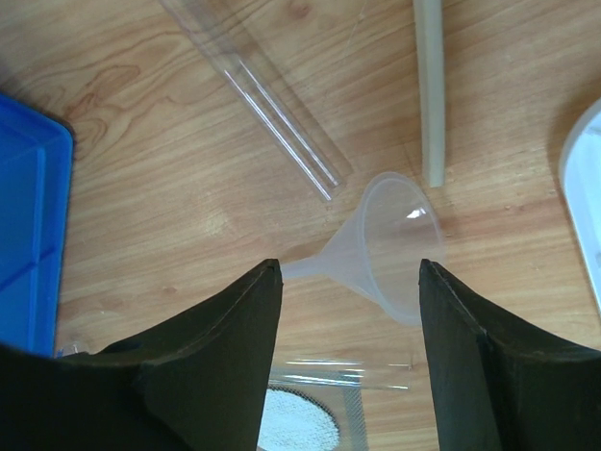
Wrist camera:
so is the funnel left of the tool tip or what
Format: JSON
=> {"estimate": false}
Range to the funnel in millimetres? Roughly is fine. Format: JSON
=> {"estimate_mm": 199}
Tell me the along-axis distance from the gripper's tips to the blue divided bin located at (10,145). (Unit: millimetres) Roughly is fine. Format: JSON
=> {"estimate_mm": 59}
